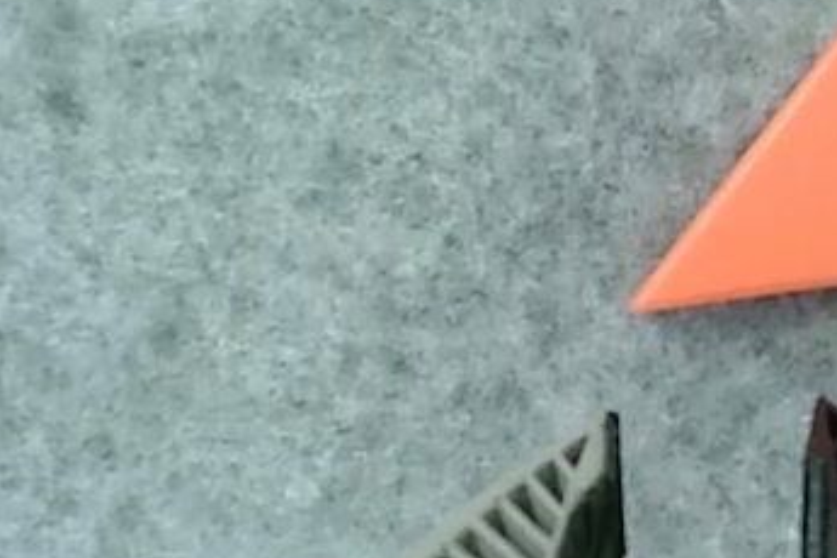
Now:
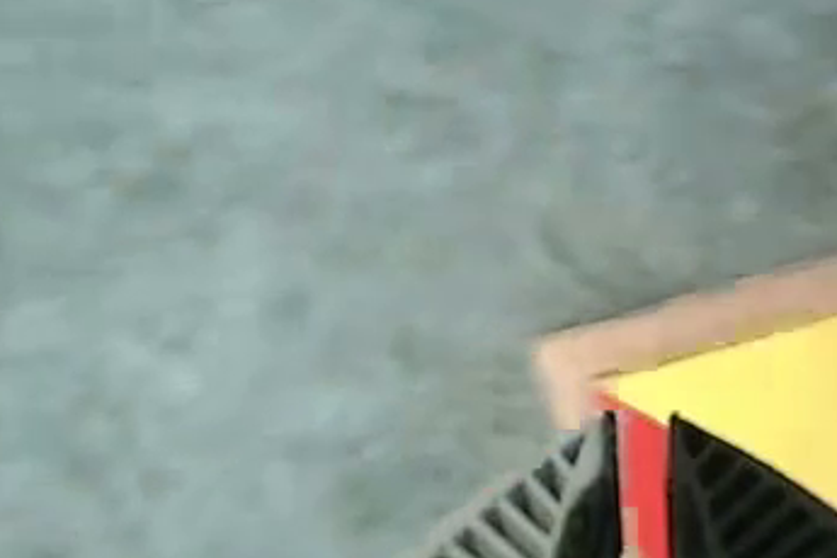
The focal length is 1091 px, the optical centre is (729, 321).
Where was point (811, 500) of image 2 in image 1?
on the gripper
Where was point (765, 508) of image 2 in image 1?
on the gripper
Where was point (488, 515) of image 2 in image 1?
on the gripper
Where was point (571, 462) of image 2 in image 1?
on the gripper
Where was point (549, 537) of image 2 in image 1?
on the gripper
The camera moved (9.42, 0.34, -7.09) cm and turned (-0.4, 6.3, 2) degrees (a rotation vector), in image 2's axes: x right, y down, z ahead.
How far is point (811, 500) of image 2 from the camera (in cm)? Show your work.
In image 1: it moves with the camera, so can't triangulate
Depth by eye ≈ 11.7 cm
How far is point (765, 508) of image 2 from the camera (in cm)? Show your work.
In image 1: it moves with the camera, so can't triangulate
Depth by eye ≈ 11.8 cm
